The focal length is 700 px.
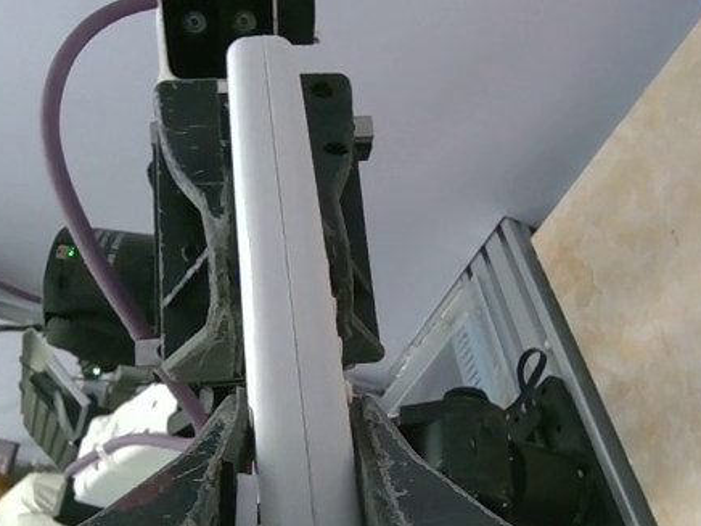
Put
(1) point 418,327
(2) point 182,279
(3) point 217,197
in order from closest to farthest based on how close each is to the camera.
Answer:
(3) point 217,197 → (2) point 182,279 → (1) point 418,327

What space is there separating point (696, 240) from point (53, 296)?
16.61 inches

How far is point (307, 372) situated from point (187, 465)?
0.025 metres

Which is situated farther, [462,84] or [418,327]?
[418,327]

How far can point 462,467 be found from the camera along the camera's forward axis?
44.0 cm

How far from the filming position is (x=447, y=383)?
73.7cm

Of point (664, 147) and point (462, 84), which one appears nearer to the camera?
point (664, 147)

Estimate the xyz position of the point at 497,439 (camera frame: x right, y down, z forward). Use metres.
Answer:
(0.097, 0.118, 0.458)

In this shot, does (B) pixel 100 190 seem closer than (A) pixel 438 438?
No

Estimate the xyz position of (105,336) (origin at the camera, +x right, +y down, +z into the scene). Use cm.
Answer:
(-10.7, 3.2, 29.7)

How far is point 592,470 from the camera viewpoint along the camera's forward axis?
50.1cm

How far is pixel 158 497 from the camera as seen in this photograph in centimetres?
8.8

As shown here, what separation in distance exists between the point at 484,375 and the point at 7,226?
1.644 feet

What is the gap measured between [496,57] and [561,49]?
58 millimetres

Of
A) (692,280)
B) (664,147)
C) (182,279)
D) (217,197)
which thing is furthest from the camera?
(664,147)

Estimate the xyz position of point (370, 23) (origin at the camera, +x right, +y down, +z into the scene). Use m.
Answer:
(0.016, -0.199, 0.598)

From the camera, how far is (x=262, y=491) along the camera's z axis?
4.10 inches

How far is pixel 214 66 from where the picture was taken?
266 millimetres

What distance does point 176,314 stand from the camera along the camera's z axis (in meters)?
0.207

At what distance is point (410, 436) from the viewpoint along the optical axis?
1.553 feet

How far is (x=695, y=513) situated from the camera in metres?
0.425

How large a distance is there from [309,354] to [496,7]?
54.8cm

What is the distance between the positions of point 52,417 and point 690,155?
29.03 inches
